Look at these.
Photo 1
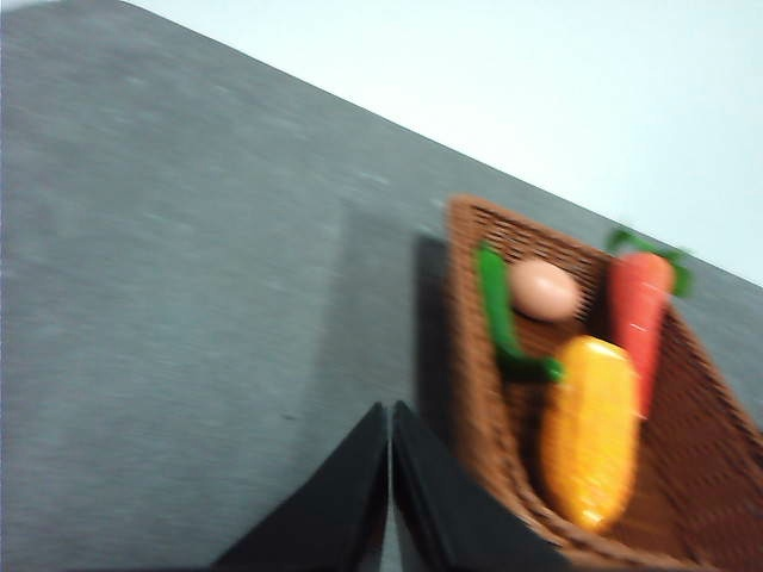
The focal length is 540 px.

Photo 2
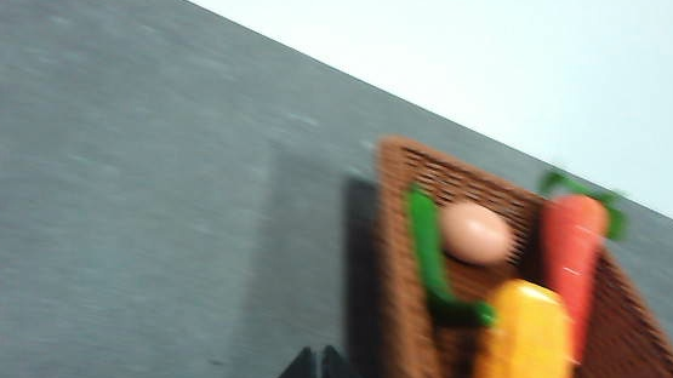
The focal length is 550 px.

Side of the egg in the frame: right.
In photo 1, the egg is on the right.
